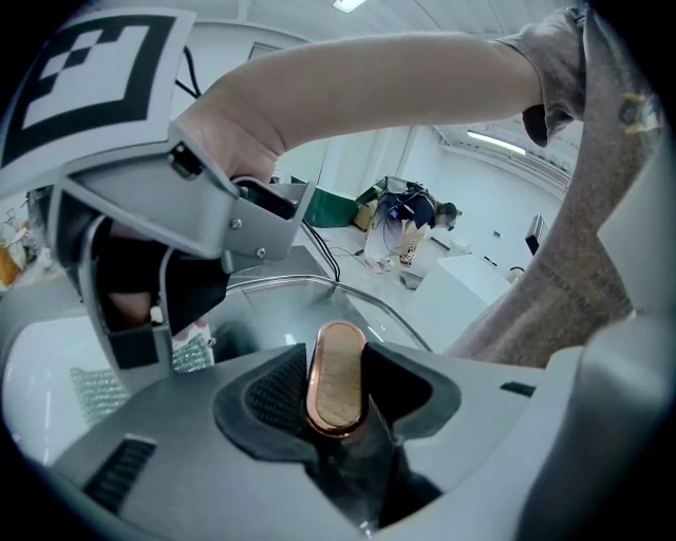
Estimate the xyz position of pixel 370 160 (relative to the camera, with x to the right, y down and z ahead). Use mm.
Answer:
(720, -2302, 2991)

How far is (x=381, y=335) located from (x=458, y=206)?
14.506 feet

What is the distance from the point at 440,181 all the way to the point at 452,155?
774 millimetres

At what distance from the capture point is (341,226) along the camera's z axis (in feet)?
9.20

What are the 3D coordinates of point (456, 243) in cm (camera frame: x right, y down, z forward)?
(252.8, -50.7, 286.8)

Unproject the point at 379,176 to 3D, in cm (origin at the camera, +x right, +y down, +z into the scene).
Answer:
(99.5, -209.2, 331.6)

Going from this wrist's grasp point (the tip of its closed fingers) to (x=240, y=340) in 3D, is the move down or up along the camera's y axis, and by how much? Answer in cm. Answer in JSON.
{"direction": "down", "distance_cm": 2.3}

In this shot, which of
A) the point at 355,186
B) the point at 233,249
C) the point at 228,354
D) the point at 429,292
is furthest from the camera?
the point at 355,186

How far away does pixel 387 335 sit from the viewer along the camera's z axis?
20.4cm

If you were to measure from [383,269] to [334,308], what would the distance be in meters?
1.88

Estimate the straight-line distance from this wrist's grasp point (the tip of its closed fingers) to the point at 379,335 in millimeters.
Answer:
109

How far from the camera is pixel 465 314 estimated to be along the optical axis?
94.8cm

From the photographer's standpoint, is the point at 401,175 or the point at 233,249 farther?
the point at 401,175

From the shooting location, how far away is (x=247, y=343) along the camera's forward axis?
14.3 centimetres

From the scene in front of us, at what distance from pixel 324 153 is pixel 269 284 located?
10.164ft

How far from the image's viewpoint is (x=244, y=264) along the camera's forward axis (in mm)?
85

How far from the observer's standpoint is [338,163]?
2640 millimetres

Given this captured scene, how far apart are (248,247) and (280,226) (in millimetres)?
22

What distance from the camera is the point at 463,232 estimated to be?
315.9 centimetres

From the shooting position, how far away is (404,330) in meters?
0.21

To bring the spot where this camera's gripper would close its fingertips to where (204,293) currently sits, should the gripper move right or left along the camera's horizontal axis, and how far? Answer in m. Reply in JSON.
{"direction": "left", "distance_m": 0.088}

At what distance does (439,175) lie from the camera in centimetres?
340.8

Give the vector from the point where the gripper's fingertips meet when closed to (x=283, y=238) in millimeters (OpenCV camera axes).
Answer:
(-40, -71, -17)

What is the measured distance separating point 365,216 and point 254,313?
113.69 inches

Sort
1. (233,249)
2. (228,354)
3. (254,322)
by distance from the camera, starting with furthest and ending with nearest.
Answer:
(254,322) > (228,354) > (233,249)

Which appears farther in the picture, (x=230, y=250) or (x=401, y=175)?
(x=401, y=175)

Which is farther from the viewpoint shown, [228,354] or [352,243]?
[352,243]
